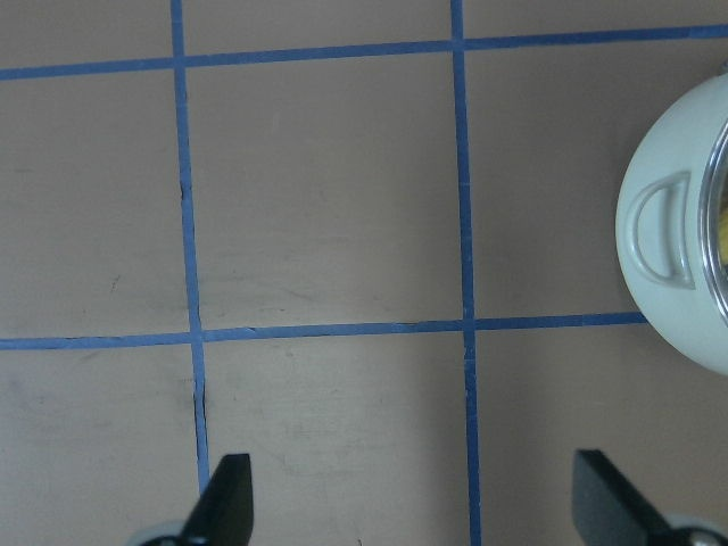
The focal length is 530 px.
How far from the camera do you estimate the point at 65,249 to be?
1.521 feet

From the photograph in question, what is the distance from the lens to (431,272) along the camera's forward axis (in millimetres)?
453

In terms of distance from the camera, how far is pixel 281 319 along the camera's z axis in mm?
460

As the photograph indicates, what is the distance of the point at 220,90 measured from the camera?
0.452m

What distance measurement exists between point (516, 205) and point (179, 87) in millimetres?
307

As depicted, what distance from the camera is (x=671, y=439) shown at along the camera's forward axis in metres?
0.454

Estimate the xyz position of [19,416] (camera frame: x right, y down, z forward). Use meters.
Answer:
(-0.315, 0.131, 0.473)

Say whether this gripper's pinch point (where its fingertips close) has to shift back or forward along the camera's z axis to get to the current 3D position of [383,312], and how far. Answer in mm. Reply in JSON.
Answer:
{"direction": "forward", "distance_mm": 296}

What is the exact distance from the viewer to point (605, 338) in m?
0.451

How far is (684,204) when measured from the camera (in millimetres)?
331

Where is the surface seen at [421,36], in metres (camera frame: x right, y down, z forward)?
(0.044, -0.198, 0.444)

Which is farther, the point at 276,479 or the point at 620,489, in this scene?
the point at 276,479

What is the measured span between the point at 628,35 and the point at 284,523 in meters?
0.515

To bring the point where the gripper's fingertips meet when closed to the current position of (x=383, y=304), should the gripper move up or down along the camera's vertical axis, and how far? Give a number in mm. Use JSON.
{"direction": "up", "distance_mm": 31}

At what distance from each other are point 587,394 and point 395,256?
0.670 ft

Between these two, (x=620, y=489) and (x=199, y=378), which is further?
(x=199, y=378)

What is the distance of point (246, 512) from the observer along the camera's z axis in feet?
0.458

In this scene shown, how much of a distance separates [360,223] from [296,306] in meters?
0.091

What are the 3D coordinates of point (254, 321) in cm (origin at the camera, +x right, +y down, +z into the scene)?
(-10.0, 4.3, 46.1)

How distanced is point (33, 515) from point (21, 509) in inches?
0.52

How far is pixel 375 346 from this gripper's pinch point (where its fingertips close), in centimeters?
29.8

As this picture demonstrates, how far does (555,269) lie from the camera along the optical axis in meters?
0.450

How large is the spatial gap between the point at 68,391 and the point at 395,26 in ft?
1.409

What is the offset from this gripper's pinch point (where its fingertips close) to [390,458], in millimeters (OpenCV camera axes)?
(7, 106, 303)

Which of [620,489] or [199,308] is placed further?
[199,308]
